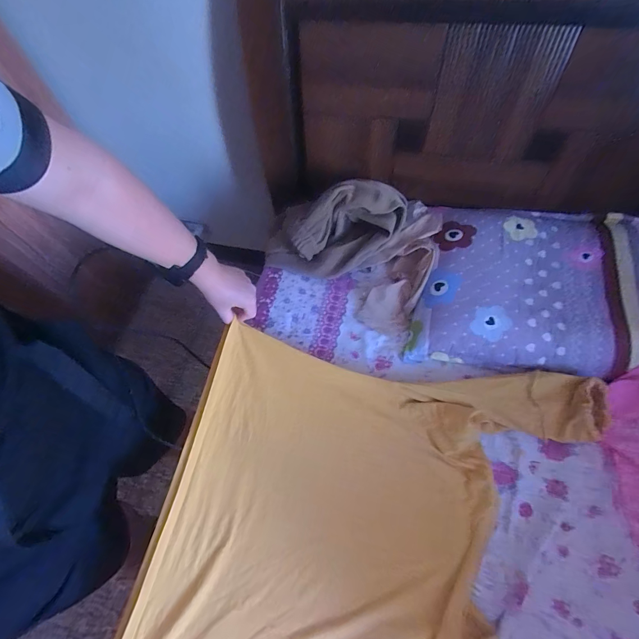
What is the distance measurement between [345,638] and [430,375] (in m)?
0.479

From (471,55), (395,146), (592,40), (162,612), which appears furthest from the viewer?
(395,146)

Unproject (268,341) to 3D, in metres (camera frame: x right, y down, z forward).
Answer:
(-0.103, 0.043, 0.696)

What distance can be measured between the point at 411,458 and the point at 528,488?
0.212 m

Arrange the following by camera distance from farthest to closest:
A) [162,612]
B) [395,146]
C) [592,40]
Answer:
[395,146], [592,40], [162,612]

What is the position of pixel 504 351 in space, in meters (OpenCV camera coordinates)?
(0.385, 0.066, 0.723)

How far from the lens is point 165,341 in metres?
0.767

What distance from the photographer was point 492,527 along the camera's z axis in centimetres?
61.4

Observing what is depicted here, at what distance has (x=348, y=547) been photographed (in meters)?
0.601

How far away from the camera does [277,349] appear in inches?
27.28

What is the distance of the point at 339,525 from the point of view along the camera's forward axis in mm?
617

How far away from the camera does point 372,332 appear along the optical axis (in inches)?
32.47

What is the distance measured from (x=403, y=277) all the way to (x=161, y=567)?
731 millimetres

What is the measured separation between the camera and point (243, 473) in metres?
0.622

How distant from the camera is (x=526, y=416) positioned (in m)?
0.670

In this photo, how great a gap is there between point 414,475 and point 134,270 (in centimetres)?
67.9

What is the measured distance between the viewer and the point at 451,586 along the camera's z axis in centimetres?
56.3

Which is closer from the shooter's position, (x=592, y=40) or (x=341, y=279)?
(x=592, y=40)

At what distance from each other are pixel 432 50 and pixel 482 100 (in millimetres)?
175

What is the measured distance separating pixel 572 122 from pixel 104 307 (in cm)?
105.0

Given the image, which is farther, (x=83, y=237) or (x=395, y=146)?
(x=395, y=146)

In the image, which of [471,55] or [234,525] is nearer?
[234,525]

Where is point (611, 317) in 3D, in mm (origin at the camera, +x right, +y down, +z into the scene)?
(599, -4, 714)
